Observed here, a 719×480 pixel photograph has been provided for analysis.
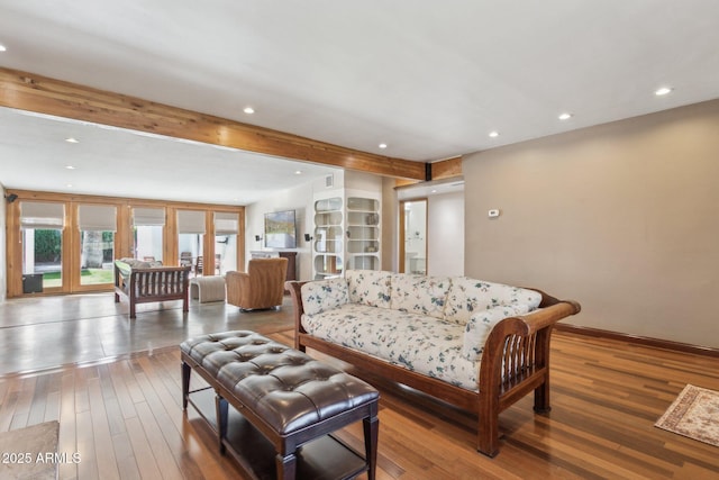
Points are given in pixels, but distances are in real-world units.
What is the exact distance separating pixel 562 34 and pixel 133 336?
5.11 m

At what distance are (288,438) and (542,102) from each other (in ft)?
11.7

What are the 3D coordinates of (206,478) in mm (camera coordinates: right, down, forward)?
(-757, 1176, 1698)

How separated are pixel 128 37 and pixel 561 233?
4.68 meters

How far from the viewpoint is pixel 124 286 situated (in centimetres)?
617

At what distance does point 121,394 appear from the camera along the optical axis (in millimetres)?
2596

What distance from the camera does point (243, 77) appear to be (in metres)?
2.76

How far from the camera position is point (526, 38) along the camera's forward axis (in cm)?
225

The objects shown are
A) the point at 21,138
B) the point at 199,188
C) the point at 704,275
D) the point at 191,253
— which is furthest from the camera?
the point at 191,253

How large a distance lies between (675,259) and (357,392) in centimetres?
383

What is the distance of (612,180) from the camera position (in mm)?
3924

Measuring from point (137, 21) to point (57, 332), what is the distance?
418cm

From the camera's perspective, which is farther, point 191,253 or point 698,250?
point 191,253

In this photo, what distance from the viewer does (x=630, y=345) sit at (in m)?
3.73

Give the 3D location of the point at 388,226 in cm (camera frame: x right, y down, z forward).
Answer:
(56, -26, 668)

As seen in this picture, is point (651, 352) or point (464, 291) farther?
point (651, 352)

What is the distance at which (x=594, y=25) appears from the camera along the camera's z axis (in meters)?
2.12

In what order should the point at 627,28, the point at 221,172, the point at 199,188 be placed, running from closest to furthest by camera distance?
the point at 627,28 < the point at 221,172 < the point at 199,188

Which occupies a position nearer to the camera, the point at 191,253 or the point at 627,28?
the point at 627,28

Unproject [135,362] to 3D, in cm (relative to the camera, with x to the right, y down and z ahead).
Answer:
(-213, 117, 327)

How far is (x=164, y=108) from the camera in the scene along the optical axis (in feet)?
10.9

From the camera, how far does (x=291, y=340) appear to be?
4051 mm

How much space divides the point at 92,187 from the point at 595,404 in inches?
371
